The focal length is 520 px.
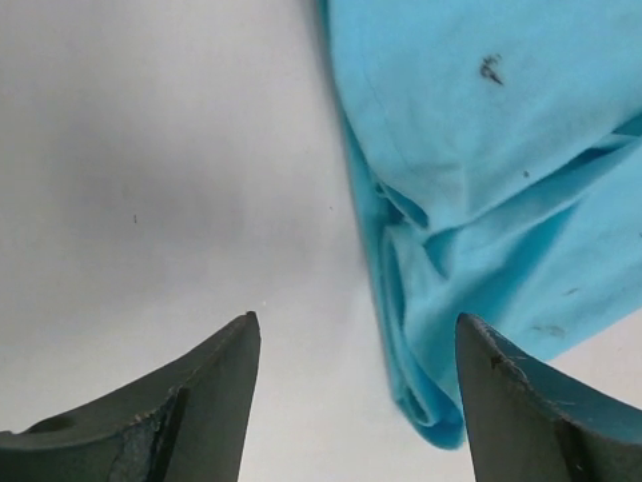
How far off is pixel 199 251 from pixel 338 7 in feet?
0.300

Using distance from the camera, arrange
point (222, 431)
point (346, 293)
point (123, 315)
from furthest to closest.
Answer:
point (346, 293) → point (123, 315) → point (222, 431)

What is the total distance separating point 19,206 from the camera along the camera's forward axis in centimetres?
14.3

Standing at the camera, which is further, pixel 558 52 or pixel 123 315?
pixel 558 52

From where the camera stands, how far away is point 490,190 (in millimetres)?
213

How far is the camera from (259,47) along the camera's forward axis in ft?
0.540

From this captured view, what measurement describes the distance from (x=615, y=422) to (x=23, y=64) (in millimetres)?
154

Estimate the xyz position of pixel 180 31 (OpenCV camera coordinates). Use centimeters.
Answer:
(-4.0, -6.0, 15.4)

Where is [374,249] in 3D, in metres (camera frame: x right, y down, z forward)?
(0.020, 0.003, 0.196)

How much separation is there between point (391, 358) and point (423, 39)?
0.403 feet

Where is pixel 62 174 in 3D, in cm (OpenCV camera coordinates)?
(-7.0, -1.8, 14.6)

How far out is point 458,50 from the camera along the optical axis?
19.5 cm

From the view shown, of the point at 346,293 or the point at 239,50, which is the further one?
the point at 346,293

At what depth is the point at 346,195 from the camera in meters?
0.187

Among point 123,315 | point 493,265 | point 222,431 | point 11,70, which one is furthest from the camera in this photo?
point 493,265

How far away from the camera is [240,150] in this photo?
0.168 m

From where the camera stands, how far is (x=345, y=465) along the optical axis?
20.6cm

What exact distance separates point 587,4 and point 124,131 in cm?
19.8

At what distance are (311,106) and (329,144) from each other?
0.014 meters

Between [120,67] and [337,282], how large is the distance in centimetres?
9.7

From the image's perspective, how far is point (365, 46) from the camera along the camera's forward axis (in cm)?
17.9

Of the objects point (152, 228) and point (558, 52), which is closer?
point (152, 228)

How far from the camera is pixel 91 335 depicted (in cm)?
15.4
